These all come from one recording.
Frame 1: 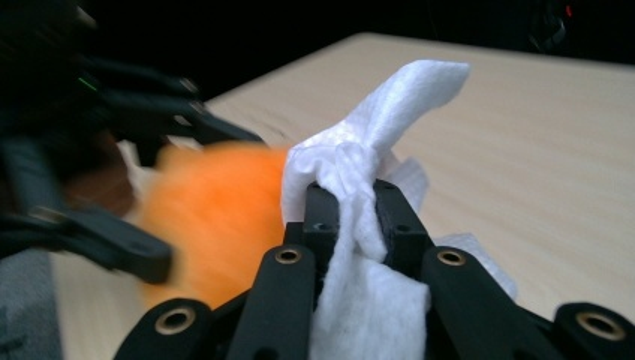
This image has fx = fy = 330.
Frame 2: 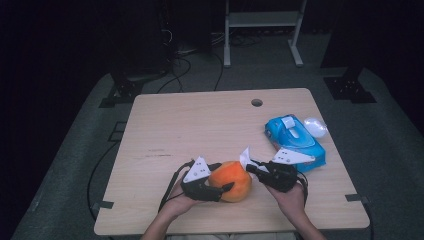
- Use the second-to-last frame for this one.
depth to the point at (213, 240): 4.2 in
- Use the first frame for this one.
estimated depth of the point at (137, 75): 6.9 in
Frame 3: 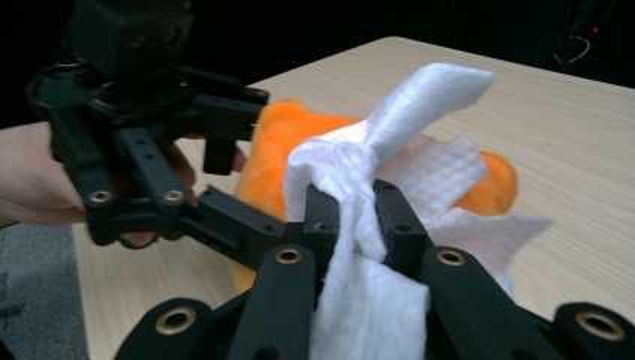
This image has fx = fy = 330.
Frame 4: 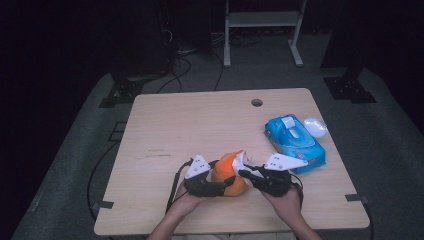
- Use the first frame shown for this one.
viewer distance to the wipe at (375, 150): 3.8 in
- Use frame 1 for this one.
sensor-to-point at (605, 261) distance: 8.0 in
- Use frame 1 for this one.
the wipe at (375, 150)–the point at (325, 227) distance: 1.2 in
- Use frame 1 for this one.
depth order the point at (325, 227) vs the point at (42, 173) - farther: The point at (42, 173)
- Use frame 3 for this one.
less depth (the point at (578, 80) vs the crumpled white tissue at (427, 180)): The crumpled white tissue at (427, 180)
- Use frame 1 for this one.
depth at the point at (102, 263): 4.5 in
